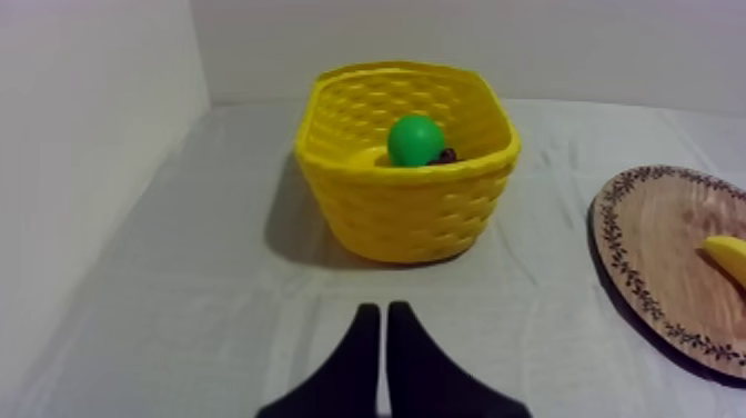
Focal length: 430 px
Q: will need to grip the yellow basket seen at (405, 211), how wide is it
[centimetres] Tell me briefly.
A: 16.7 cm or so.
Q: Which is the closer of the two, the yellow basket seen at (405, 211) or the wooden board seen at (655, 234)? Answer in a sentence.
A: The yellow basket sits closer.
Q: What's the camera's distance to the banana seen at (728, 256) (centimetres)? Answer in a sentence.
A: That's 31.8 cm.
